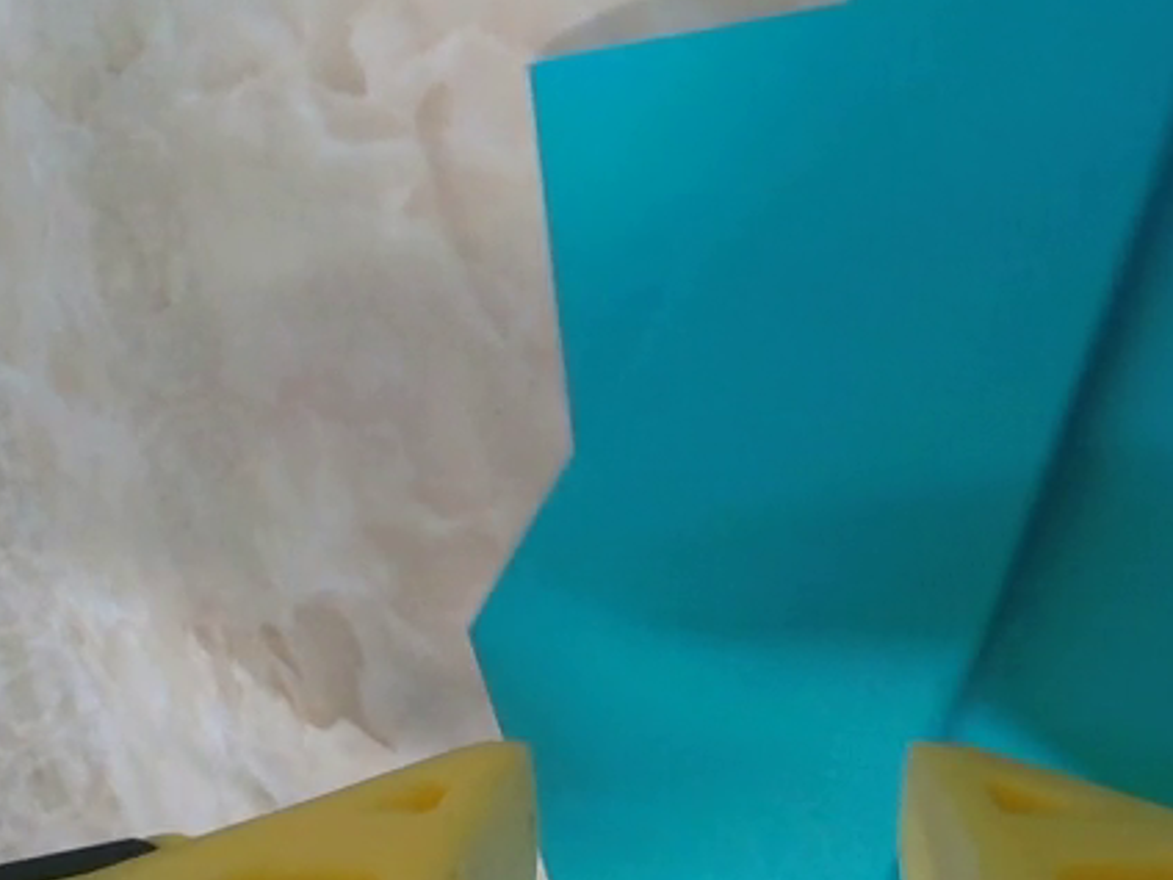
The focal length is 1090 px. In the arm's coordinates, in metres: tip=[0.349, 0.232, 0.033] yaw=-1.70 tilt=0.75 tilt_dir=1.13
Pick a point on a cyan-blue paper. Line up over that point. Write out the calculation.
Cyan-blue paper: pixel (742, 604)
Going straight down, the gripper lands at: (836, 715)
Error right in the picture ≈ -0.010 m
Error up in the picture ≈ 0.010 m
Picture right, in the arm's axes = (cos(yaw), sin(yaw)) = (cos(-1.70), sin(-1.70)) = (-0.129, -0.992)
Picture up, in the arm's axes = (-sin(yaw), cos(yaw)) = (0.992, -0.129)
Move = error right × picture right + error up × picture up = -0.010 × (-0.129, -0.992) + 0.010 × (0.992, -0.129) = (0.011, 0.009) m
Goal = tip + move = (0.349, 0.232) + (0.011, 0.009) = (0.360, 0.241) m
Distance to move = √(0.011² + 0.009²) = 0.014 m
Lined up before moving (within 0.02 m)? 0.014 < 0.02, so yes
